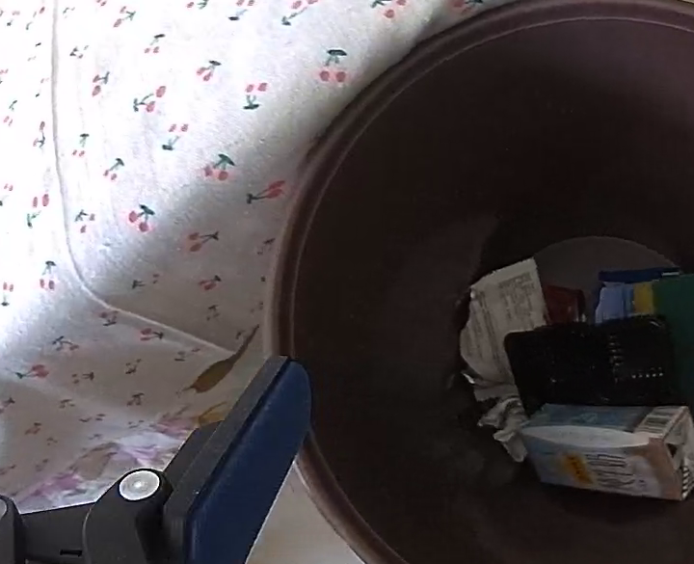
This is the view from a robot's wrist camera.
pixel 351,336 observed depth (mm) = 275
measured depth of pixel 305,240 (mm) = 237
Euclidean distance pixel 305,240 to pixel 305,27 (mm) = 84
camera proximity pixel 497,268 vs pixel 211,65 = pixel 211,65
